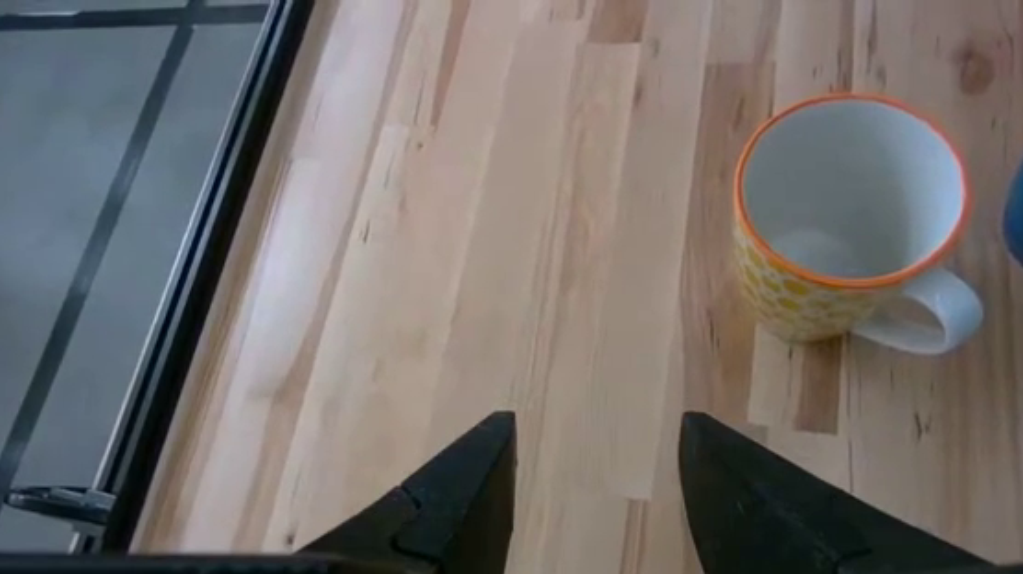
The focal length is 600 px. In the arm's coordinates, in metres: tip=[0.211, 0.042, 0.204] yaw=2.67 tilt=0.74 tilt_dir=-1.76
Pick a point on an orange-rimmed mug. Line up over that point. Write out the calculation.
Orange-rimmed mug: pixel (850, 218)
Spot straight below the gripper: (676, 518)
Error right in the picture ≈ 0.099 m
Error up in the picture ≈ 0.140 m
Picture right, in the arm's axes = (cos(yaw), sin(yaw)) = (cos(2.67), sin(2.67)) = (-0.891, 0.454)
Picture up, in the arm's axes = (-sin(yaw), cos(yaw)) = (-0.454, -0.891)
Move = error right × picture right + error up × picture up = 0.099 × (-0.891, 0.454) + 0.140 × (-0.454, -0.891) = (-0.152, -0.080) m
New position = tip + move = (0.211, 0.042) + (-0.152, -0.080) = (0.059, -0.038) m
Distance to move = √((-0.152)² + (-0.080)²) = 0.172 m
Lined up to begin with (within 0.02 m)? 0.172 ≥ 0.02, so no
